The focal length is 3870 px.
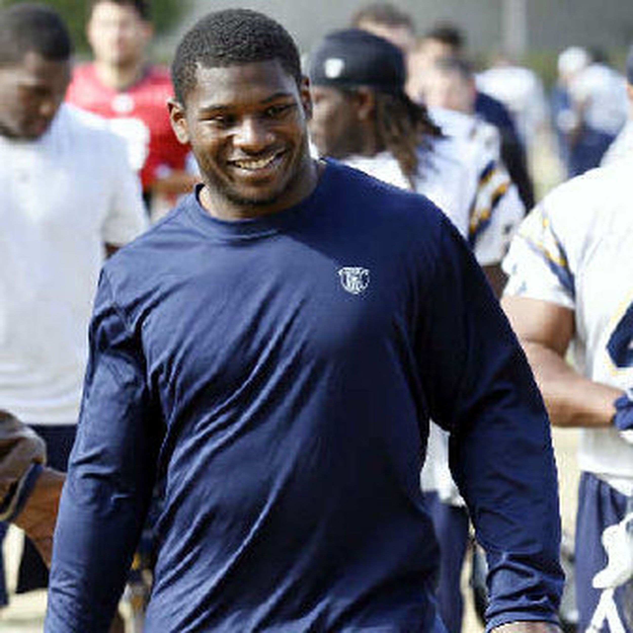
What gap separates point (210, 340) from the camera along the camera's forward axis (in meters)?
6.32

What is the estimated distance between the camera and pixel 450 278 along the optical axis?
6.40m

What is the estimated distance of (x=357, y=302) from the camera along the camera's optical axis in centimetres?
627

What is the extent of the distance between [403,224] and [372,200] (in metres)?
0.09

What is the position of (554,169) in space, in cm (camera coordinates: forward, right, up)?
(6869, 422, 261)

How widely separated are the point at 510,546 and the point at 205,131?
33.5 inches

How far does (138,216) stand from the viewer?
12.7 metres

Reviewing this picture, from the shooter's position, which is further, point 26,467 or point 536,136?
point 536,136

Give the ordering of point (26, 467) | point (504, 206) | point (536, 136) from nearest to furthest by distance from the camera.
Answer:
point (26, 467)
point (504, 206)
point (536, 136)

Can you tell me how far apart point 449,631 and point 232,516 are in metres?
5.32

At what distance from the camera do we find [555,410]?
8.67 m

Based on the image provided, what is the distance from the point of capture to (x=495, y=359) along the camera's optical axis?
6488mm

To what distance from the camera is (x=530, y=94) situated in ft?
149

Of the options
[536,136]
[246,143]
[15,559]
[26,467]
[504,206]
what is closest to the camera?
[246,143]

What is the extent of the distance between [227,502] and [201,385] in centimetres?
20

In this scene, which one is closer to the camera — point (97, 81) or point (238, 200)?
point (238, 200)

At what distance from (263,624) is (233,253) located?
61 centimetres

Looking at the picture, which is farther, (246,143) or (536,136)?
(536,136)

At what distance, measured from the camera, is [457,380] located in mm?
6469

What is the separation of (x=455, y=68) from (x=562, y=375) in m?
11.6

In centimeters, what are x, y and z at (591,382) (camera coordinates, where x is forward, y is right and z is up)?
(867, 62, -15)

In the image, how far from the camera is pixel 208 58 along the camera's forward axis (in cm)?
639

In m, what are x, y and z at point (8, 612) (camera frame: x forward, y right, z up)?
(14.45, -1.15, -1.10)
